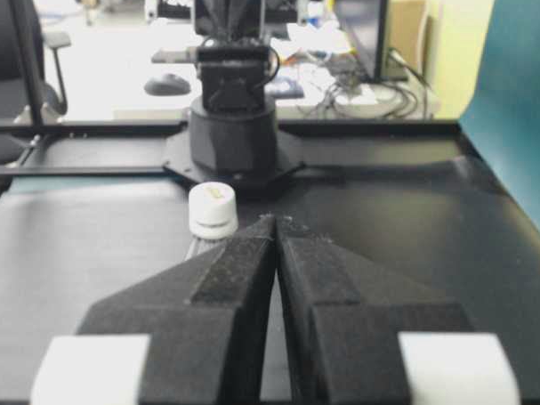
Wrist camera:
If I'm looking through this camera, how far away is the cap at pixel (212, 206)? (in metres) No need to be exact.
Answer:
Roughly 0.37 m
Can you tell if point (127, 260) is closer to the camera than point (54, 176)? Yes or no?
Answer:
Yes
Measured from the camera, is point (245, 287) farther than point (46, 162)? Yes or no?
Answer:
No
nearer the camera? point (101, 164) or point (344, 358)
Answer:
Point (344, 358)
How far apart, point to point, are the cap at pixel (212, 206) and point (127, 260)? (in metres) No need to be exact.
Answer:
Roughly 0.31 m
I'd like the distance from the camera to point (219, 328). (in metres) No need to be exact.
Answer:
Roughly 0.08 m
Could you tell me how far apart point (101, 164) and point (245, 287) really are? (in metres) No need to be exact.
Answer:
Roughly 0.80 m
